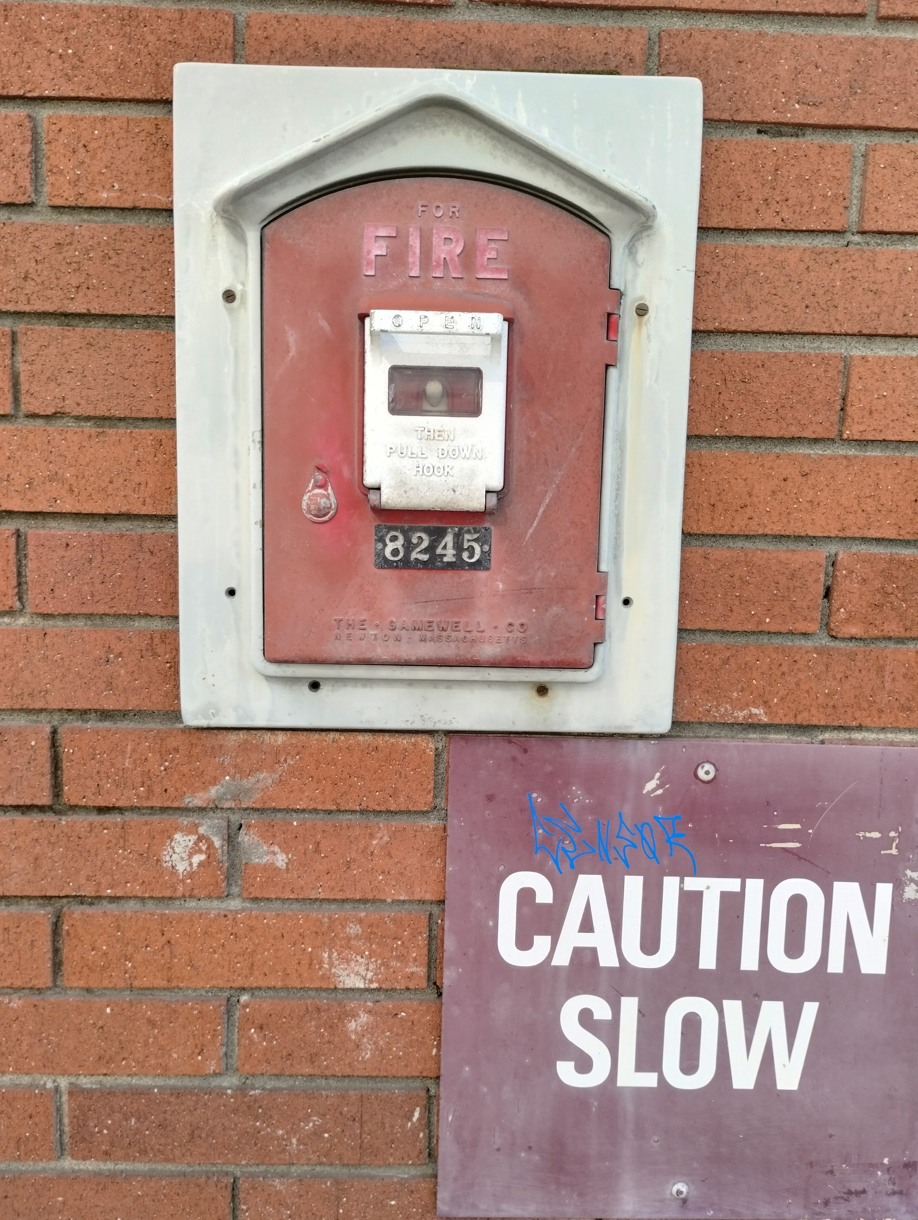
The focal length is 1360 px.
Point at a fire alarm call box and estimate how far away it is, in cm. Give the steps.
Location: (429, 397)
Opposite edges: (429, 724), (434, 74)
Apparent size = sqrt((434 - 429)^2 + (724 - 74)^2) = 650 px
Physical size: about 48.3 cm
Depth = focal length * physical size / apparent size = 1360 * 48.3 / 650 = 101.1 cm
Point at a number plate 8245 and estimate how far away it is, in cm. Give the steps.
Location: (433, 547)
Opposite edges: (373, 545), (490, 548)
Apparent size = sqrt((490 - 373)^2 + (548 - 545)^2) = 117 px
Physical size: about 8.7 cm
Depth = focal length * physical size / apparent size = 1360 * 8.7 / 117 = 101.1 cm
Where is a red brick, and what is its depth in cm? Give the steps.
Location: (443, 45)
Opposite edges: (245, 38), (644, 53)
Apparent size = sqrt((644 - 245)^2 + (53 - 38)^2) = 399 px
Physical size: about 30.1 cm
Depth = focal length * physical size / apparent size = 1360 * 30.1 / 399 = 102.6 cm
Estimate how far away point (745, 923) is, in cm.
110.0
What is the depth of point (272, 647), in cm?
103.6
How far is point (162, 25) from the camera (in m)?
1.03
